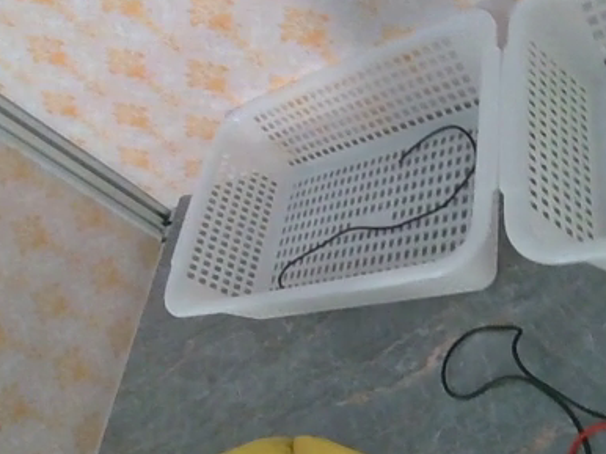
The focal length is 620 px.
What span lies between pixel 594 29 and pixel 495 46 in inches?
3.48

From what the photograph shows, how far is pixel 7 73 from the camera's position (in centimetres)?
75.1

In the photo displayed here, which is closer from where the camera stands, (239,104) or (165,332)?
(239,104)

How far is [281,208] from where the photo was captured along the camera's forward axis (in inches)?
28.95

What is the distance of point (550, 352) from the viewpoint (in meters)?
0.46

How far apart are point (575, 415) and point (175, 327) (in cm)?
49.2

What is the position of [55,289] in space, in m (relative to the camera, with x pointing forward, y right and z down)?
(0.828, -0.337, 0.086)

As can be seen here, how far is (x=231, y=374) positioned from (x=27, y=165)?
41.9cm

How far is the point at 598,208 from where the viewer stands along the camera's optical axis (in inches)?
18.58

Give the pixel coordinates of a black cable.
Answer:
(393, 227)

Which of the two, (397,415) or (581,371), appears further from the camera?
(397,415)

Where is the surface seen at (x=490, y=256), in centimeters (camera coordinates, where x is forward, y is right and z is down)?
(47.8, 14.6, 2.3)

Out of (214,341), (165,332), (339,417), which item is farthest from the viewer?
(165,332)

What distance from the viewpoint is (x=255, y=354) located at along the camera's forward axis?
655 mm

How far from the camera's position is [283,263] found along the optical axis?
2.261ft

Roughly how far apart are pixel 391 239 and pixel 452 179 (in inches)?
3.22

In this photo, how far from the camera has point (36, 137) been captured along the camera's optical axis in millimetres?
821

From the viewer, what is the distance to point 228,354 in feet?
2.24
